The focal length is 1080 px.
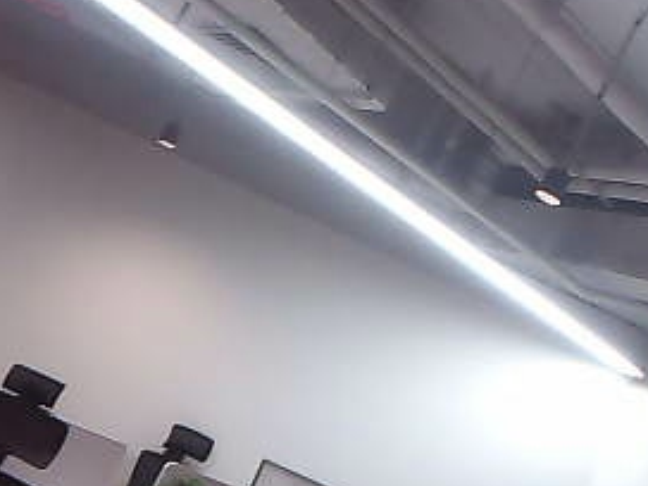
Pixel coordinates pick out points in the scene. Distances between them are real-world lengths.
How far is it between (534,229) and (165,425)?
236.5 cm

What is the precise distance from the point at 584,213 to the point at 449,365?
4.124 ft

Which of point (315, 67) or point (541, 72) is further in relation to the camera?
point (315, 67)

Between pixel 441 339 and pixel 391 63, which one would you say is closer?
pixel 391 63

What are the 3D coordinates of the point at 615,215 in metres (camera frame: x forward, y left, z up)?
(6.101, -1.680, 0.161)

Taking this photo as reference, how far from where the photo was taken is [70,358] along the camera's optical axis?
19.154 feet

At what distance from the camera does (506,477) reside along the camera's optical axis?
644.7 centimetres

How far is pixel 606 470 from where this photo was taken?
6.142m

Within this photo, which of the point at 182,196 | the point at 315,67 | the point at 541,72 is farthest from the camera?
the point at 182,196

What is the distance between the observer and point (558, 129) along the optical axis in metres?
5.406

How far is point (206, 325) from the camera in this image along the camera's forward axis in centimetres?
616.9

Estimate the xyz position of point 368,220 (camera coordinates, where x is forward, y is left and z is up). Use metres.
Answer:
(6.676, -0.268, 0.139)

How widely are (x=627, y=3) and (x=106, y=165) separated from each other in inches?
125.66

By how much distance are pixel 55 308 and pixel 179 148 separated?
1.130 meters

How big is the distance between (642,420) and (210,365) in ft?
8.171

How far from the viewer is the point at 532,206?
21.073 ft

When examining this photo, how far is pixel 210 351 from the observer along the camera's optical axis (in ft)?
20.167

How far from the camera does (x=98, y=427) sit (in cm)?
581.1

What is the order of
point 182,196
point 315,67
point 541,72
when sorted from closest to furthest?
point 541,72 < point 315,67 < point 182,196

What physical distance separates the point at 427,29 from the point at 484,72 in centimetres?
35.1

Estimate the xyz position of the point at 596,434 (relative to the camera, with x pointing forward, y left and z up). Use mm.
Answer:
(6517, -1674, -1192)

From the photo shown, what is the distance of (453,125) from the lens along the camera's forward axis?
598.3cm

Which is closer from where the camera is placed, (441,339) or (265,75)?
(265,75)
